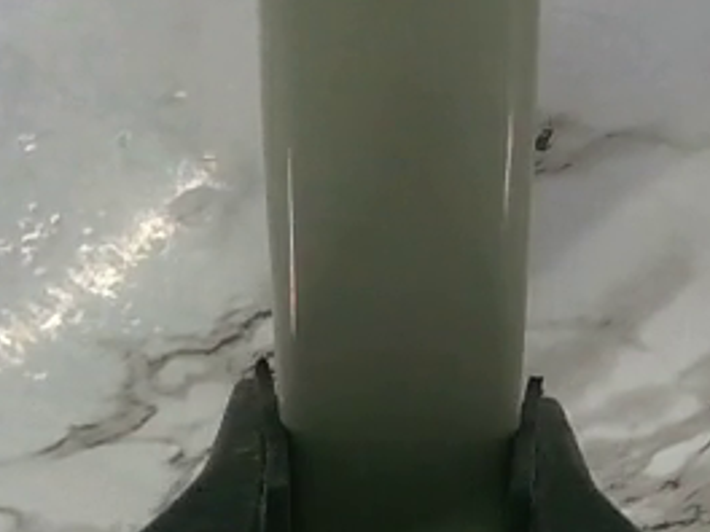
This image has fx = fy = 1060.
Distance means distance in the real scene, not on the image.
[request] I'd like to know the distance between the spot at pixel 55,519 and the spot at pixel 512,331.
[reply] about 0.110 metres
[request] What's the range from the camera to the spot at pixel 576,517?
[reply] about 0.094 metres
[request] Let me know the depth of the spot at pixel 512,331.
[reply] about 0.118 metres
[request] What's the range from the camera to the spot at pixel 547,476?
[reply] about 0.106 metres
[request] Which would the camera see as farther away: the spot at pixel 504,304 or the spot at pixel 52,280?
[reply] the spot at pixel 52,280
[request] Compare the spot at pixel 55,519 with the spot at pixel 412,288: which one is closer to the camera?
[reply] the spot at pixel 412,288
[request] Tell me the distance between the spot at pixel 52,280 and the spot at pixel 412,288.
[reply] about 0.073 metres
